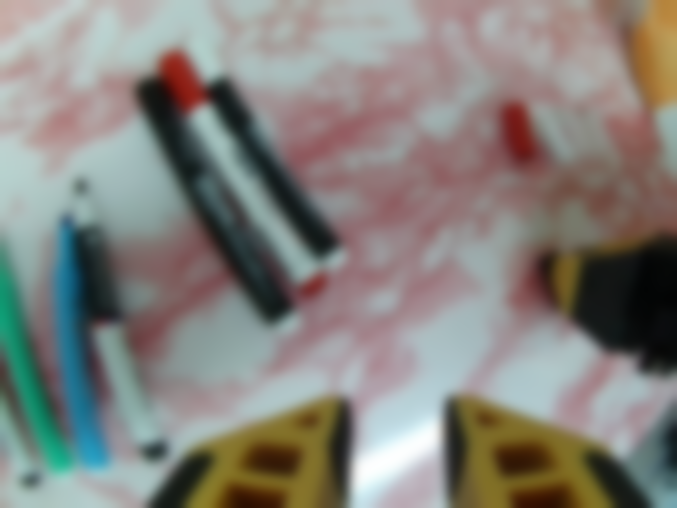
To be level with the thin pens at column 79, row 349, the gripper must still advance 3.9cm.
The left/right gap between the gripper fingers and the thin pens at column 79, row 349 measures 13.2cm to the left.
